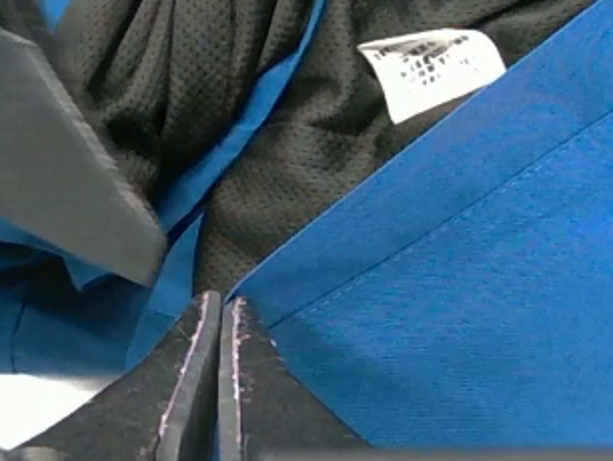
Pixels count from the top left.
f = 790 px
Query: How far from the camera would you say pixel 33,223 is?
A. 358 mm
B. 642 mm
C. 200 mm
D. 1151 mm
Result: C
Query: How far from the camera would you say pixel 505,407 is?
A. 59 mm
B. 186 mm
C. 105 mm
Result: B
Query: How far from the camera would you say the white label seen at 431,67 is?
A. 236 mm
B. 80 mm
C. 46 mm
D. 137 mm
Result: A
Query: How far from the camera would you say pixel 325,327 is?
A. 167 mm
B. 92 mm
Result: A
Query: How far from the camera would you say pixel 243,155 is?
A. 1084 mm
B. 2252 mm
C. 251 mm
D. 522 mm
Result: C
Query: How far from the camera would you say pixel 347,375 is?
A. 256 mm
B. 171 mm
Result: B
